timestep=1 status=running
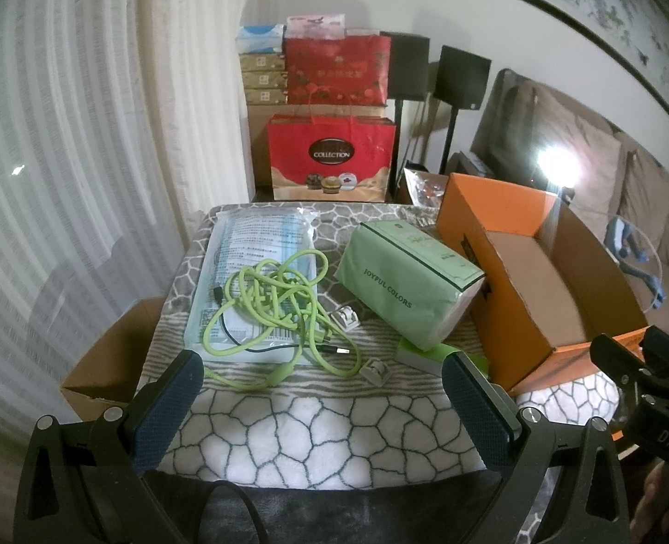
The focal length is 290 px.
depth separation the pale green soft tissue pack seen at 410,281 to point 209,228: 16.4cm
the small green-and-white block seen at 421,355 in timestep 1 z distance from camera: 24.8cm
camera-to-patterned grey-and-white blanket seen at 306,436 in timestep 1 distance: 21.0cm
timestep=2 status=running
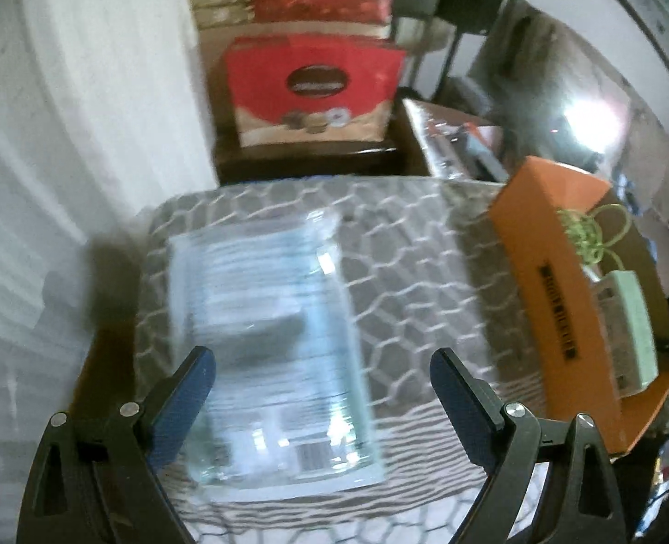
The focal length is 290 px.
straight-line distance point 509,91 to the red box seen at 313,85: 68.7cm
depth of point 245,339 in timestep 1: 25.8cm
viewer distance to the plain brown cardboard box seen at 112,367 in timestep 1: 37.4cm
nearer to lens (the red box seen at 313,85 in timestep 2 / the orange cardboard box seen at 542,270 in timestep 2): The orange cardboard box
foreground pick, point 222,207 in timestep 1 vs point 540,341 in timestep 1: Point 540,341 in timestep 1
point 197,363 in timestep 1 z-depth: 9.7cm
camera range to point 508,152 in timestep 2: 63.9cm
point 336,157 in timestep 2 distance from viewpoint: 59.4cm
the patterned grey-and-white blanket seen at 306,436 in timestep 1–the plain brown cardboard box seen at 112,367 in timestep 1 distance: 40.8cm
